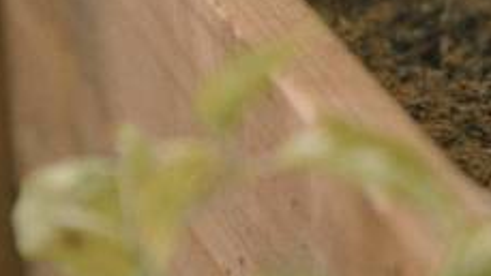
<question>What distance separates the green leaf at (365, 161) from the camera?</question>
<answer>That's 53.9 cm.</answer>
